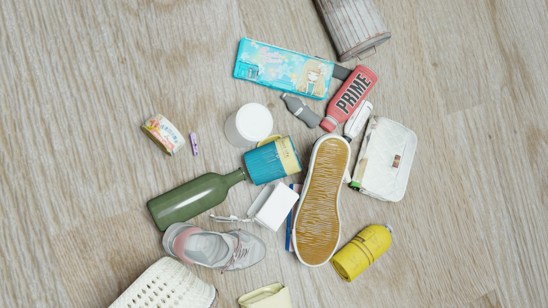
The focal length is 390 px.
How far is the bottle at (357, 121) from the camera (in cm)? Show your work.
Edge pixels: (370, 102), (344, 138)
Actual size ≈ 10.8 cm
Size in the image = √((370 − 344)² + (138 − 102)²) = 44 px
Distance = focal length × actual size / size in the image = 390 × 10.8 / 44 = 95.7 cm
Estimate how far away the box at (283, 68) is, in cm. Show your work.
Edge pixels: (236, 56), (330, 82)
Actual size ≈ 22.5 cm
Size in the image = √((330 − 236)² + (82 − 56)²) = 98 px
Distance = focal length × actual size / size in the image = 390 × 22.5 / 98 = 89.5 cm
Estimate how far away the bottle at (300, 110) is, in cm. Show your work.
Edge pixels: (281, 93), (318, 125)
Actual size ≈ 11.3 cm
Size in the image = √((318 − 281)² + (125 − 93)²) = 49 px
Distance = focal length × actual size / size in the image = 390 × 11.3 / 49 = 89.9 cm
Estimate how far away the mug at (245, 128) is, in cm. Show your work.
Edge pixels: (224, 125), (273, 125)
Actual size ≈ 10.4 cm
Size in the image = 273 − 224 = 49 px
Distance = focal length × actual size / size in the image = 390 × 10.4 / 49 = 82.8 cm
